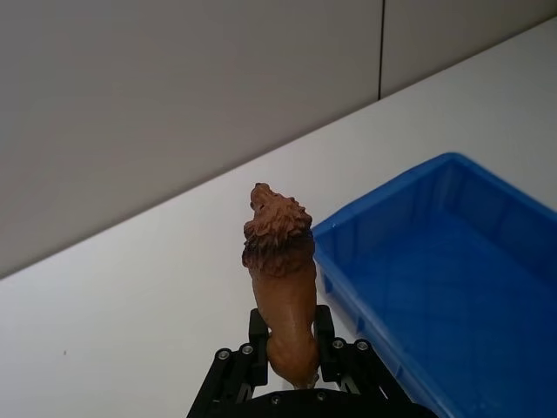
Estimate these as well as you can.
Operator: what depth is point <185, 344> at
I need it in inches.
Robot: Estimated at 11.7 inches.
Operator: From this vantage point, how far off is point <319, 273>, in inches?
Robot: Around 12.9 inches.
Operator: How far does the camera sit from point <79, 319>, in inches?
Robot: It's 12.8 inches away.
